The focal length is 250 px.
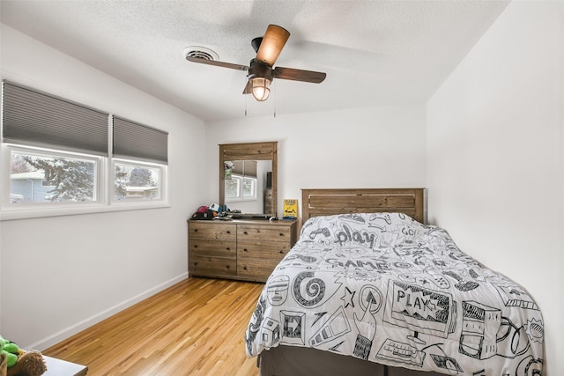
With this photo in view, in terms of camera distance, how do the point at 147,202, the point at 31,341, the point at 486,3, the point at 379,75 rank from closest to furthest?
the point at 486,3, the point at 31,341, the point at 379,75, the point at 147,202

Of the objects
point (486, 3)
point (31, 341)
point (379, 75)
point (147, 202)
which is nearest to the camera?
point (486, 3)

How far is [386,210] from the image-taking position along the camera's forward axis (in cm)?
338

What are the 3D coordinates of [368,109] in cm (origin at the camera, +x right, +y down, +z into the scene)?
(122, -110, 352)

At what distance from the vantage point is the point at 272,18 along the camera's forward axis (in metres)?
1.66

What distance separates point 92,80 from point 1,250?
1.57 meters

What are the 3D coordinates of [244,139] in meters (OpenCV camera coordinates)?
(-0.60, -0.77, 3.99)

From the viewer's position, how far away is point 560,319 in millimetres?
1192

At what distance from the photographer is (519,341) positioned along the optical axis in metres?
1.33

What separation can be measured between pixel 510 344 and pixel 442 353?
1.10 ft

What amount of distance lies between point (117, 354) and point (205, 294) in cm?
118

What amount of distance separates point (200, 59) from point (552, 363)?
2.66m

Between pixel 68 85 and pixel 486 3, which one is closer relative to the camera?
pixel 486 3

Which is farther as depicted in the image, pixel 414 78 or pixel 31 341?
pixel 414 78

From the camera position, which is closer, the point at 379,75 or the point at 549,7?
the point at 549,7

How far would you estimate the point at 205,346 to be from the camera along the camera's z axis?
2037 mm

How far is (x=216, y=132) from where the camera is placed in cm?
413

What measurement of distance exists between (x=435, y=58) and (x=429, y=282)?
1.88m

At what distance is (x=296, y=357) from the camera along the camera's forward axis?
1652 mm

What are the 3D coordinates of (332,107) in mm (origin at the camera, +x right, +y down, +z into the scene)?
(717, -1134, 3545)

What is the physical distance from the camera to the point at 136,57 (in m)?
2.15

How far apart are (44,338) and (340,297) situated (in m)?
2.33

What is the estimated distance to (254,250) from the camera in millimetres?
3443
